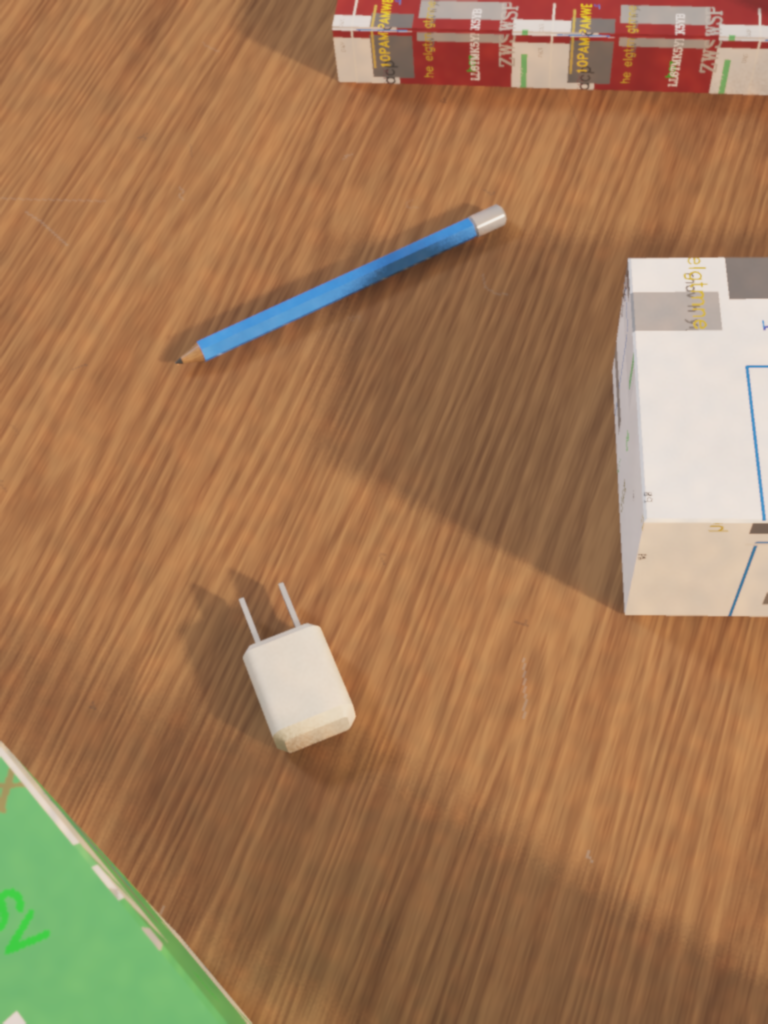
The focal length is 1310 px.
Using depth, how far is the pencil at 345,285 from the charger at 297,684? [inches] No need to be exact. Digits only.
6
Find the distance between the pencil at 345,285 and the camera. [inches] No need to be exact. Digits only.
18
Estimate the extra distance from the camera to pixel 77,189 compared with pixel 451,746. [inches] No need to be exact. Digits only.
5
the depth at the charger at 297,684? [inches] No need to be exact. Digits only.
15
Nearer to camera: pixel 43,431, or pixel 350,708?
pixel 350,708
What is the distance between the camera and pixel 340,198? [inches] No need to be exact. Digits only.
19
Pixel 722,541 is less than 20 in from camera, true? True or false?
true
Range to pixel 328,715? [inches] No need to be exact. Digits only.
15
